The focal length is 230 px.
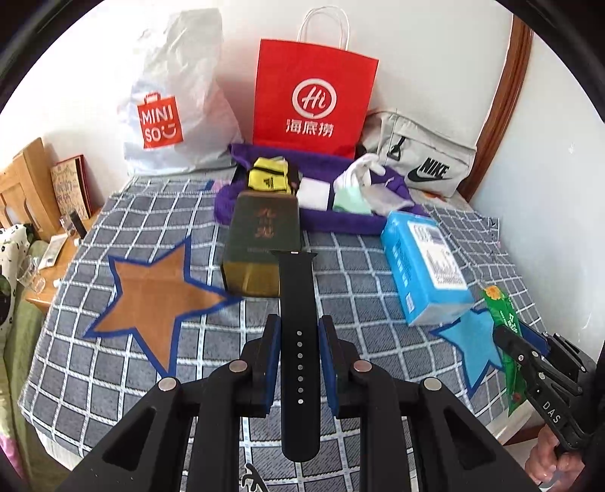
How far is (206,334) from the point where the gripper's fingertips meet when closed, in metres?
0.132

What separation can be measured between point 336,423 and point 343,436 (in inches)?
0.63

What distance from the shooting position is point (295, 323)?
0.123 meters

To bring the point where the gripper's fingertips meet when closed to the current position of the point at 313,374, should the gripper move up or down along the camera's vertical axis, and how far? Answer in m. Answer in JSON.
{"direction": "down", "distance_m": 0.021}

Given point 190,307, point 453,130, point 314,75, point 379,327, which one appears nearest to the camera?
point 190,307

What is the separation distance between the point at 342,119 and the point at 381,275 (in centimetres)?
32.4

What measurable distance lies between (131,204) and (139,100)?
18.5 cm

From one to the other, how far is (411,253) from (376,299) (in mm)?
73

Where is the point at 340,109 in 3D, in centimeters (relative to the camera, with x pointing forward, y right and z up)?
(38.5, 8.2, 30.4)

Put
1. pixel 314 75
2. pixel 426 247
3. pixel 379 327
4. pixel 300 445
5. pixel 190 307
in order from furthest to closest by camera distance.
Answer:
pixel 314 75, pixel 426 247, pixel 379 327, pixel 190 307, pixel 300 445

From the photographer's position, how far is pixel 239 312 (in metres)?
0.241

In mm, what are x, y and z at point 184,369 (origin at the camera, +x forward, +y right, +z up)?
(188, -110, -103)

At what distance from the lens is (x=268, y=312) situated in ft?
0.810

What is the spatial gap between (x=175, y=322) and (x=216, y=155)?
318 millimetres

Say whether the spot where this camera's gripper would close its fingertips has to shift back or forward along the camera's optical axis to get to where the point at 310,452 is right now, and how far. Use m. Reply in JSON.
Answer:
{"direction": "back", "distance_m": 0.043}

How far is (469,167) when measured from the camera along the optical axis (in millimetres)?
484

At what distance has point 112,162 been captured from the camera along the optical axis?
1.551ft

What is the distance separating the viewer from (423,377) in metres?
0.216

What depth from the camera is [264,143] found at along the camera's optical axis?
43.9cm

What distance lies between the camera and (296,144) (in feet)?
1.455

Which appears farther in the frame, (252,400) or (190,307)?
(190,307)

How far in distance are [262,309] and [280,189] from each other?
19.2cm

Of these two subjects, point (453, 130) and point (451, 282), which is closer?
point (451, 282)

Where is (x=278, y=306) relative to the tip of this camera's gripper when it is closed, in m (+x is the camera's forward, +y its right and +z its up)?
(0.123, -0.022, -0.013)

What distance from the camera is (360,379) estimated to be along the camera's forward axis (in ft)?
0.237

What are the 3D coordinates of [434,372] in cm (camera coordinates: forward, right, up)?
(22.0, 16.1, -13.1)
